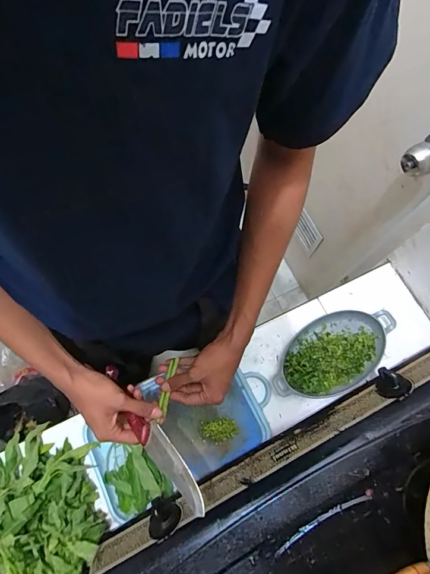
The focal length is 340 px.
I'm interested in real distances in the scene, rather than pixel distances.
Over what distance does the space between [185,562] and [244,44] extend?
584 mm

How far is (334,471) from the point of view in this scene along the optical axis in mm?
489

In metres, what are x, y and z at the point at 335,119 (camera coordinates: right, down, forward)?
(0.108, -0.150, 0.302)

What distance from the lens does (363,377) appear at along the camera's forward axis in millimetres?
626

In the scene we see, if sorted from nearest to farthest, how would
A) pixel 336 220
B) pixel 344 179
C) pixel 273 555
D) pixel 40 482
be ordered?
pixel 273 555, pixel 40 482, pixel 344 179, pixel 336 220

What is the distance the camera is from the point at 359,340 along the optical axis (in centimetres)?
63.9

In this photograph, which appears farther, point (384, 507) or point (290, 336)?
point (290, 336)

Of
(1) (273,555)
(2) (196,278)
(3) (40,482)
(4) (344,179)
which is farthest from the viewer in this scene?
(4) (344,179)

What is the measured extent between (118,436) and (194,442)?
166 millimetres

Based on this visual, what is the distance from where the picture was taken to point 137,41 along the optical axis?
0.155 meters

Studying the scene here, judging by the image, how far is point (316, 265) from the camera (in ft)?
3.963

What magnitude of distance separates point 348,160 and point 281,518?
773 mm

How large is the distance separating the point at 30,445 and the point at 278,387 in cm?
45.7

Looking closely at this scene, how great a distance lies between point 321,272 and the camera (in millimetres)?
1190

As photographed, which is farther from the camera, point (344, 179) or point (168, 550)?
point (344, 179)

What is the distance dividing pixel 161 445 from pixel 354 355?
38.7cm

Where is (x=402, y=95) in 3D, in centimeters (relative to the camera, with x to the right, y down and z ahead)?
(32.8, -33.4, 58.7)

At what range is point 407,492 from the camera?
0.465 meters

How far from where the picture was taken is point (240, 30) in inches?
6.68

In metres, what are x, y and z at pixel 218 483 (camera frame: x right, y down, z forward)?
(0.005, 0.311, 0.532)

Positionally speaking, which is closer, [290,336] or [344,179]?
[290,336]

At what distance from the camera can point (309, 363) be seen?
0.620 metres

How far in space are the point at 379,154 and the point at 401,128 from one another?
8.8 centimetres
